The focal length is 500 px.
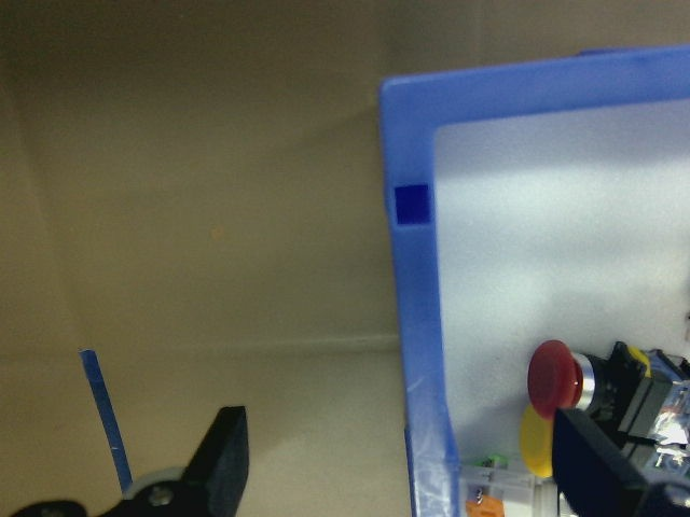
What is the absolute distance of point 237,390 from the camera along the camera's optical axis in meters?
0.31

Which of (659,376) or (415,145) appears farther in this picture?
(659,376)

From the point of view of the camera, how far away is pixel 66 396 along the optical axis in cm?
31.5

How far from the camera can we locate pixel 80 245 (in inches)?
10.90

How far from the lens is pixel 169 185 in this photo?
0.26 metres

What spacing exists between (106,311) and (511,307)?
22.7cm

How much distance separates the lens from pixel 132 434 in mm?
323

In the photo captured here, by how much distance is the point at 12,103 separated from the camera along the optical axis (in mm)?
251

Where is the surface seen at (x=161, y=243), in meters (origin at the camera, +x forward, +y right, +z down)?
(0.274, -0.104, -0.008)

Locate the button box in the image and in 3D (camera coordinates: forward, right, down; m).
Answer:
(415, 322), at (0.131, 0.017, 0.017)

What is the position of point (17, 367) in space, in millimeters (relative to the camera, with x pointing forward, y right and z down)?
(309, -206, 68)

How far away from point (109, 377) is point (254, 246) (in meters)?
0.13

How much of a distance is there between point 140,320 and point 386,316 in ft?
0.47

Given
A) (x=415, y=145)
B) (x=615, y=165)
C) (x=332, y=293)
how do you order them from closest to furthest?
(x=415, y=145) → (x=615, y=165) → (x=332, y=293)

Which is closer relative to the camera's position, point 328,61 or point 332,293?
point 328,61

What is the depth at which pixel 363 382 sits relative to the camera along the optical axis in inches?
11.82

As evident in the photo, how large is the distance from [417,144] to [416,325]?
47 millimetres

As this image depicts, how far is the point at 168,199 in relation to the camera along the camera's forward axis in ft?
0.87
